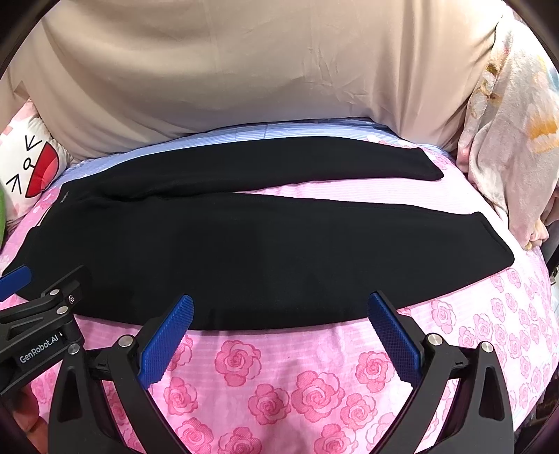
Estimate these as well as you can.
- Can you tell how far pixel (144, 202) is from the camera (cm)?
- 27.3 cm
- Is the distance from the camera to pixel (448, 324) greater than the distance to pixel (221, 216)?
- No
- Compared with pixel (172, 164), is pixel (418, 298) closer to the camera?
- Yes
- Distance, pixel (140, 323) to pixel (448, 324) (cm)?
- 30.4 cm
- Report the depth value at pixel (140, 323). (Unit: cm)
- 15.7 cm
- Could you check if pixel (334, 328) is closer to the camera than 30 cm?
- Yes
